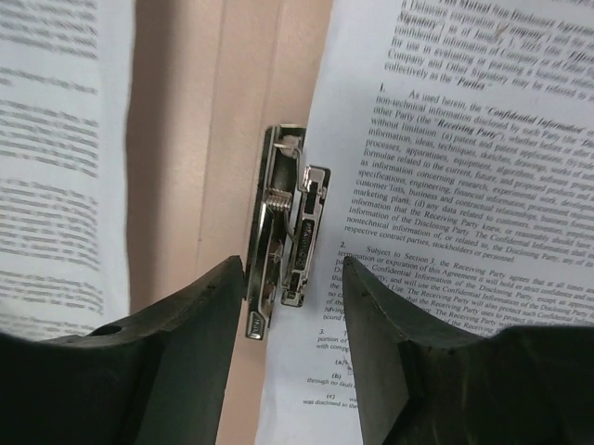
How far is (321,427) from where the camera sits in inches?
8.02

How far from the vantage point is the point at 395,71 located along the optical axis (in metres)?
0.143

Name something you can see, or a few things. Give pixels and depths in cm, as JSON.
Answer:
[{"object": "silver clip", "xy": [283, 222], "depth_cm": 16.0}]

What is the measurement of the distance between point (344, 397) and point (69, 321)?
15.0 centimetres

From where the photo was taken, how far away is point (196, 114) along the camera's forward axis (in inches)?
5.89

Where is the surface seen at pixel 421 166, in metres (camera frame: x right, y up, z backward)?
(0.050, 0.023, -0.155)

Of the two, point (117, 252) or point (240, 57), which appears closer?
point (240, 57)

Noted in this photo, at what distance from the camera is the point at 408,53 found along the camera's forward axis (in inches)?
5.52

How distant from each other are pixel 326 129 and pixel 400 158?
0.034m

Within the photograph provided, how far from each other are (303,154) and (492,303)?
0.385 ft

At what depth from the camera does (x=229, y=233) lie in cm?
16.7

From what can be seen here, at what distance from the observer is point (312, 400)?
0.648 feet

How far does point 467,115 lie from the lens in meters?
0.148

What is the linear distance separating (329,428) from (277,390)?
0.039m

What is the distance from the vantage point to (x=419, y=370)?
49 mm

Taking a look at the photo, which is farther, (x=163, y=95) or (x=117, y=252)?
(x=117, y=252)

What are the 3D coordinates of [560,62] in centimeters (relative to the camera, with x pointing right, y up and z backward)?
(10.0, 6.2, -14.0)

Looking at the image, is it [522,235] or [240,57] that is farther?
[522,235]
